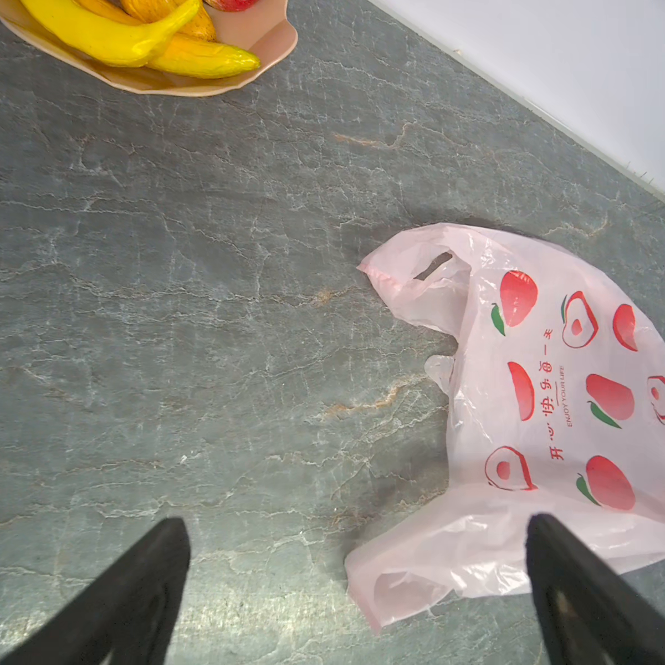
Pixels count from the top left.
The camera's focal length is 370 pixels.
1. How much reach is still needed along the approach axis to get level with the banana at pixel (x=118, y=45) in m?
0.253 m
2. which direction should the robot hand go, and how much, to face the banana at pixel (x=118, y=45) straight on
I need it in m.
left by 0.155 m and up by 0.135 m
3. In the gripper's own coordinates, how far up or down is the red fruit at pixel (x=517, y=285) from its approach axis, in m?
down by 0.057 m
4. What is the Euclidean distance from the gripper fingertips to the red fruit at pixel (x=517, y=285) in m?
0.379 m
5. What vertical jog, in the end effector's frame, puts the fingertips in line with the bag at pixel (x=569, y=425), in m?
down by 0.187 m
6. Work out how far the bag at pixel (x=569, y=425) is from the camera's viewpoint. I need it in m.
0.412 m
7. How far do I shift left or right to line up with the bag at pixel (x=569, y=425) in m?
right by 0.248 m
